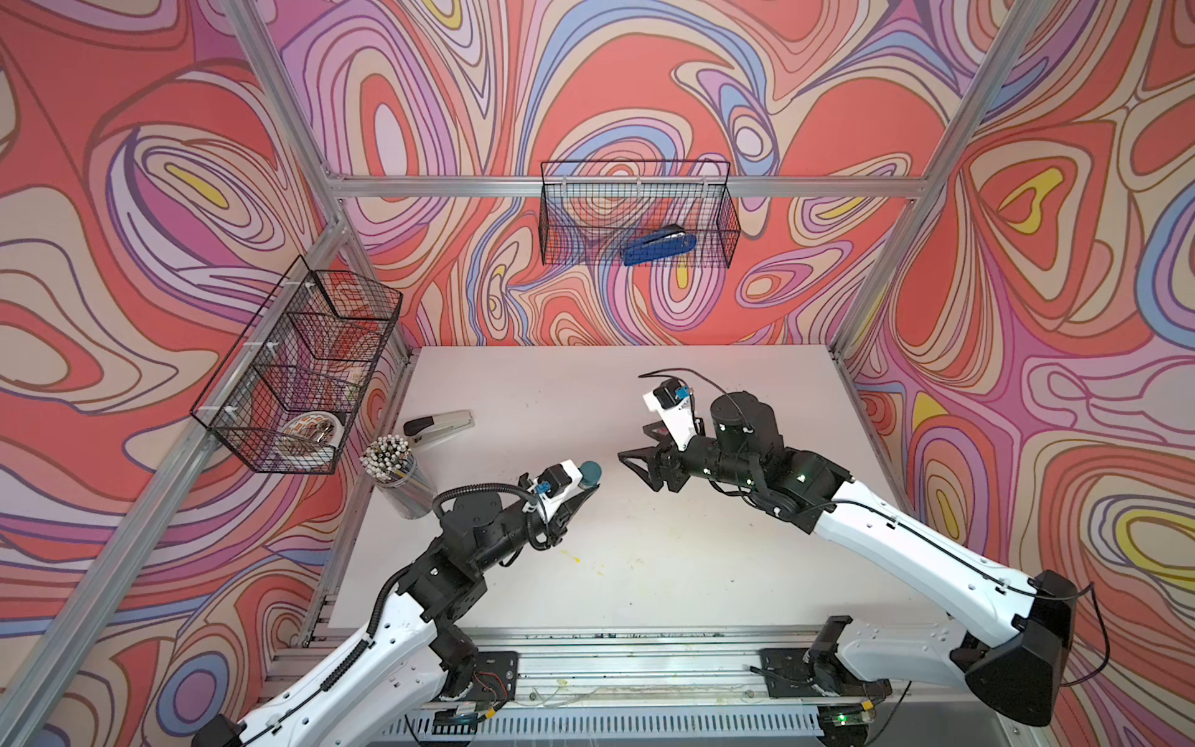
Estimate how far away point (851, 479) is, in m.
0.51
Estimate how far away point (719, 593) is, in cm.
83.9
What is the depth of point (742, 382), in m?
1.16
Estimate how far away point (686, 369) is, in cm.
51.8
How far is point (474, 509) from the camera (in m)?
0.54
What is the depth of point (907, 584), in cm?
46.4
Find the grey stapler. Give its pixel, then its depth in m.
(448, 424), 1.049 m
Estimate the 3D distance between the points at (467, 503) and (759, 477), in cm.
34.7
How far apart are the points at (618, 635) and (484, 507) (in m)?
0.44
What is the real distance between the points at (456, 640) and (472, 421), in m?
0.51
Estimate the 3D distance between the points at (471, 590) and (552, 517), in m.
0.13
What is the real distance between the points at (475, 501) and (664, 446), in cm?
25.2
